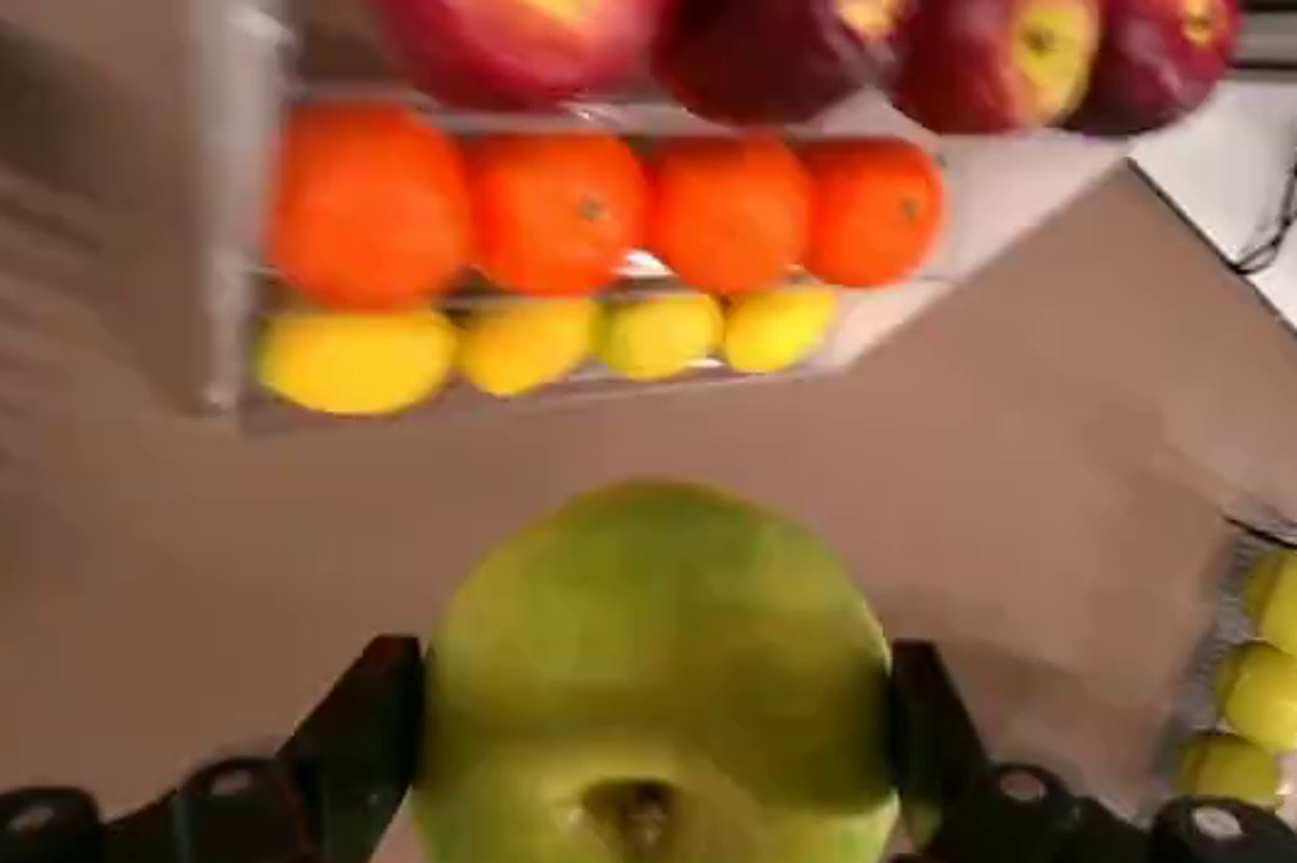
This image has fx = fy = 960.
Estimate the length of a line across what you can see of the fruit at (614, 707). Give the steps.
True size ≈ 6.6 cm
Edges: (427, 707), (883, 707)
Size in pixels = 883 - 427 = 456 px
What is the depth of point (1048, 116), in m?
0.312
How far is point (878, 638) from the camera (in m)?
0.146
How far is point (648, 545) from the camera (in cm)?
13.8
